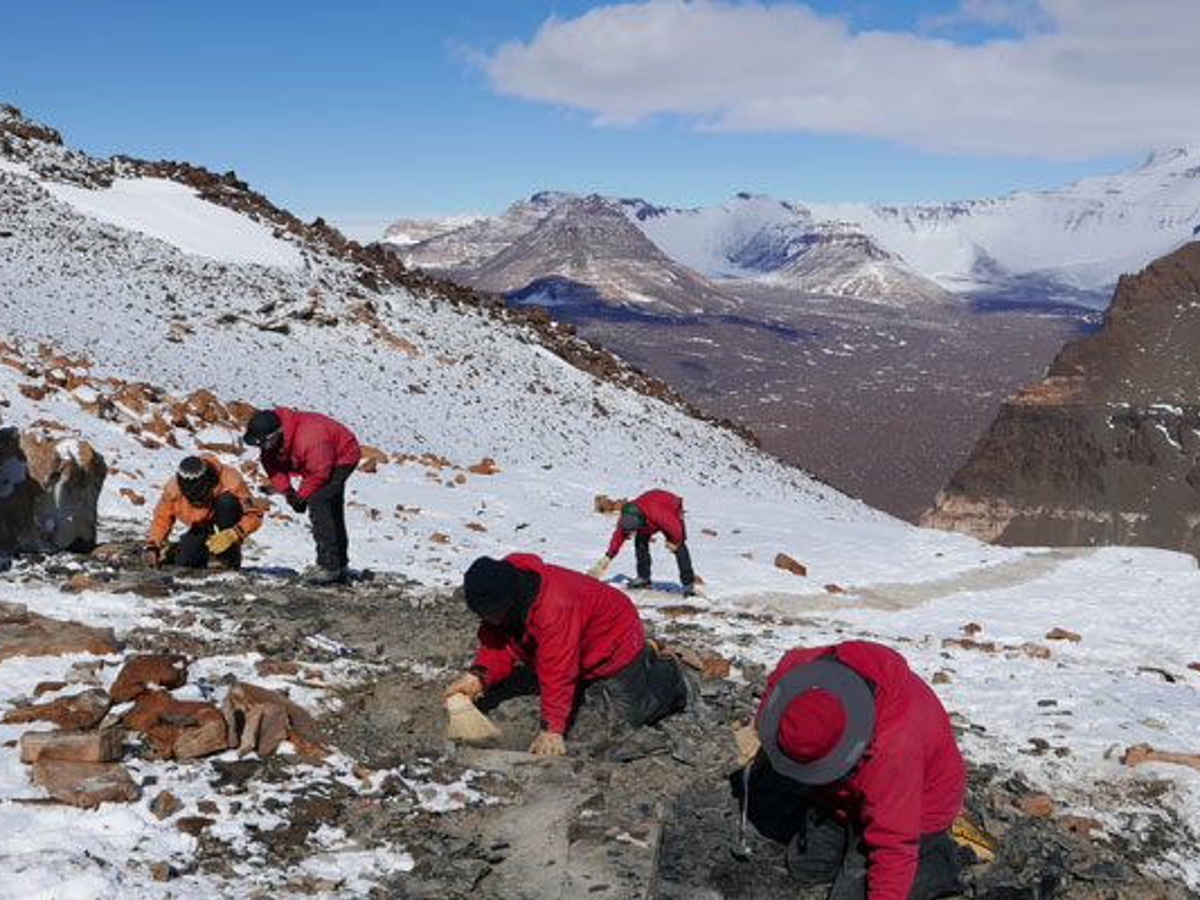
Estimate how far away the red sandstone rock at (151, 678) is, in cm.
483.2
